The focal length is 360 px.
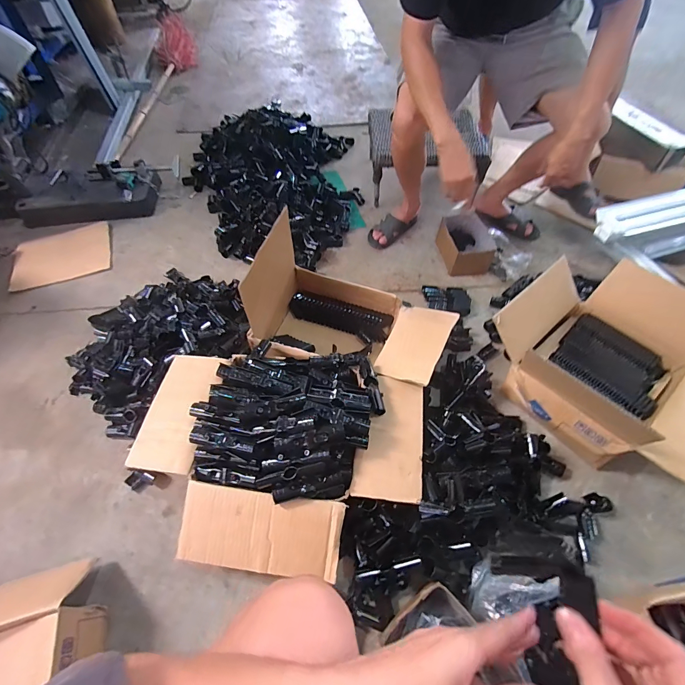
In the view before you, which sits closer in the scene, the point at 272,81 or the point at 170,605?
the point at 170,605

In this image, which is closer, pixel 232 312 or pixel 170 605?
pixel 170 605

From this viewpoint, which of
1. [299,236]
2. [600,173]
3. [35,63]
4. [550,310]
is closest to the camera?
[550,310]

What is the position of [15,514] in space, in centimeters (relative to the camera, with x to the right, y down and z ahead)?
(-69.4, 36.6, 75.8)

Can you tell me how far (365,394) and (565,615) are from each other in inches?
19.56

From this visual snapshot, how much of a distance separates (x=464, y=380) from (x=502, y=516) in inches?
12.27

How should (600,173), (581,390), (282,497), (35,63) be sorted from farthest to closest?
1. (35,63)
2. (600,173)
3. (581,390)
4. (282,497)

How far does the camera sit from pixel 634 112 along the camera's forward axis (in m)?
1.324

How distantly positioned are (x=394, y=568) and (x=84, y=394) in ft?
2.769

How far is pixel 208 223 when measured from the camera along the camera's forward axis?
4.354 ft

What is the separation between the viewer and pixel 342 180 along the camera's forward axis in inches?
57.75

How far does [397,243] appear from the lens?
1263 millimetres

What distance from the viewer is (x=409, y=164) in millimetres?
1024

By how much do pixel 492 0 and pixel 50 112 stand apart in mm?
2003

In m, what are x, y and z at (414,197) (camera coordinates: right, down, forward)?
(0.234, -0.473, 1.166)

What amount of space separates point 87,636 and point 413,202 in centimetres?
127.9

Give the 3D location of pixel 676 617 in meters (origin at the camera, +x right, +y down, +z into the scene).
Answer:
(0.618, 0.509, 0.660)

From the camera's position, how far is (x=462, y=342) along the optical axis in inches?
39.89

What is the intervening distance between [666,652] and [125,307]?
1175mm

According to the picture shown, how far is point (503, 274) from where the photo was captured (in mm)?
1148

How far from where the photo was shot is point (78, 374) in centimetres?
90.8

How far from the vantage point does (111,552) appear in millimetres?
725

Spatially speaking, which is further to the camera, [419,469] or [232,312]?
[232,312]
